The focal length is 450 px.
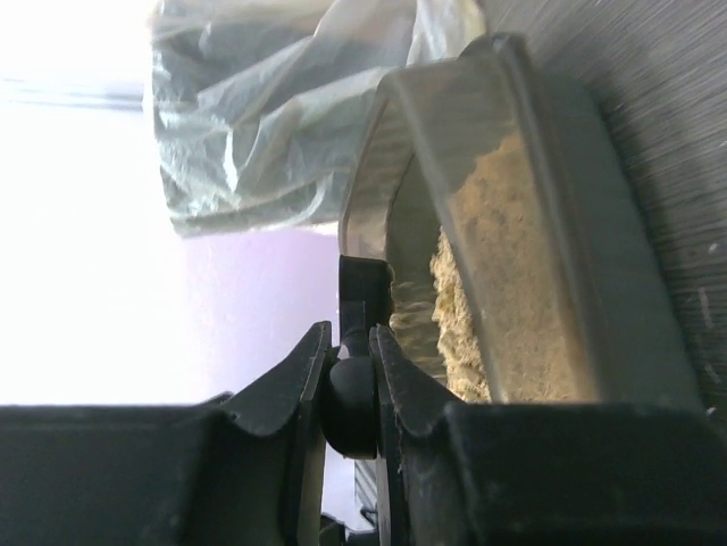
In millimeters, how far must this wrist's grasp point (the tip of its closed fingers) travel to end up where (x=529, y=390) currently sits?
73

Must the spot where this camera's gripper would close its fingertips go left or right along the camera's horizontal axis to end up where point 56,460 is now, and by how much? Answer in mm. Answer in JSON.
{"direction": "left", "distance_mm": 19}

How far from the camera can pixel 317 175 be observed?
1.372ft

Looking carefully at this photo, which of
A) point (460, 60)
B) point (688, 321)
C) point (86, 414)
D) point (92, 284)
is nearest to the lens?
point (86, 414)

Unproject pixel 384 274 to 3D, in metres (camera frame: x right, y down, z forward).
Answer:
(0.013, -0.002, 0.219)

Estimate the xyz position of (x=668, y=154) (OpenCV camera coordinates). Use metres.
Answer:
(0.142, -0.057, 0.201)

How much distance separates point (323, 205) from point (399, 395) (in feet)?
1.283

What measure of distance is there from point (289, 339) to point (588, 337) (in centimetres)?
78.8

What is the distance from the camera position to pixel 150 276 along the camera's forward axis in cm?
87.4

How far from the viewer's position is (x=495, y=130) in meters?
0.204

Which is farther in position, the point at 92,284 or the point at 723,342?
the point at 92,284

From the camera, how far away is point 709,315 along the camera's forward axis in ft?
0.597

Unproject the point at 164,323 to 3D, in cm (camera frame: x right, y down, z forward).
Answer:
(-37.8, 8.9, 87.0)

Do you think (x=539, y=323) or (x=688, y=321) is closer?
(x=539, y=323)

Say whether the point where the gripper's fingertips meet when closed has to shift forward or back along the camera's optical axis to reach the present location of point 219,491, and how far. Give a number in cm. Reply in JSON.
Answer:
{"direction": "back", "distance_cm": 11.1}

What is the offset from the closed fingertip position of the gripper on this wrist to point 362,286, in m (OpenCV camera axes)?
(0.005, -0.014, 0.063)

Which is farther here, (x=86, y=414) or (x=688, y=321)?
(x=688, y=321)

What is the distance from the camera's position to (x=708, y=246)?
18.3 centimetres

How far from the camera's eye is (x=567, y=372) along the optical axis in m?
0.164

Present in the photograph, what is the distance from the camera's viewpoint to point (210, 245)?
0.902 metres

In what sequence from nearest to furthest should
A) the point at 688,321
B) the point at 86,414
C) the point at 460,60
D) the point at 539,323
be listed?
the point at 86,414 → the point at 539,323 → the point at 688,321 → the point at 460,60

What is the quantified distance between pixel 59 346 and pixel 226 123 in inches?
27.60

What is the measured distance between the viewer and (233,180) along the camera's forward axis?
38.1 centimetres

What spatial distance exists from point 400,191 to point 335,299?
557 millimetres

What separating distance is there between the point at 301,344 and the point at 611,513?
0.095m

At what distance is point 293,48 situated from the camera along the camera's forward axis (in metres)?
0.370

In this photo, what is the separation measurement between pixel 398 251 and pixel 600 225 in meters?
0.250
